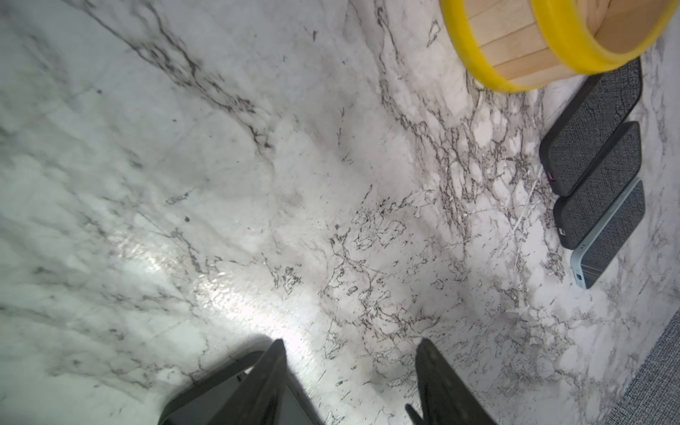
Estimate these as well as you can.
If the photo were rotated 360 degrees, which side would the black phone case at (607, 96) end up on, left or right? right
If this image were rotated 180 degrees, which side of the gripper would the marble at (267, 171) be on, right or left? right
Which side of the gripper, left or right, faces away from the marble at (267, 171) in the camera image? right
